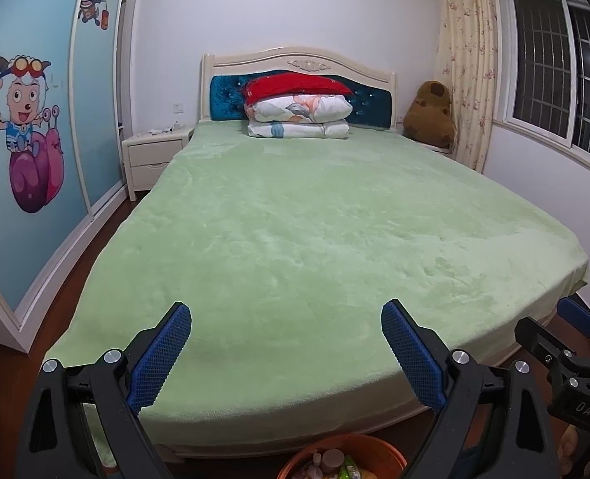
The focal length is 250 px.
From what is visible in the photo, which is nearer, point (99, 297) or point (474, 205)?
point (99, 297)

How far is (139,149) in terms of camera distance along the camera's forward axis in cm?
151.3

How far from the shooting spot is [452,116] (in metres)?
1.91

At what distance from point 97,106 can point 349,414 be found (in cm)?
195.5

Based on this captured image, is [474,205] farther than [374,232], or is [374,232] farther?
[474,205]

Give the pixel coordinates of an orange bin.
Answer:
[385,451]

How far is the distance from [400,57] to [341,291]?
2.55m

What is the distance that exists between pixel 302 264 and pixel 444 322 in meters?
0.23

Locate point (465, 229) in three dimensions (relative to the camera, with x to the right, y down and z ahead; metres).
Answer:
(0.434, -0.024, 0.541)

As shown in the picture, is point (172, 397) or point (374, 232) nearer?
point (172, 397)

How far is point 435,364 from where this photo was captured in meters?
0.07

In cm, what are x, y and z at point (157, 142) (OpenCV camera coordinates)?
(-98.0, -69.4, 152.6)

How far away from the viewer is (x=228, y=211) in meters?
0.53

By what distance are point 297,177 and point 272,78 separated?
3.448 feet

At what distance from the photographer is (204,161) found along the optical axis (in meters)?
0.89

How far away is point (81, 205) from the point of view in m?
1.08

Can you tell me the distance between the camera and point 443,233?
1.692ft

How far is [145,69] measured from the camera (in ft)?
4.82
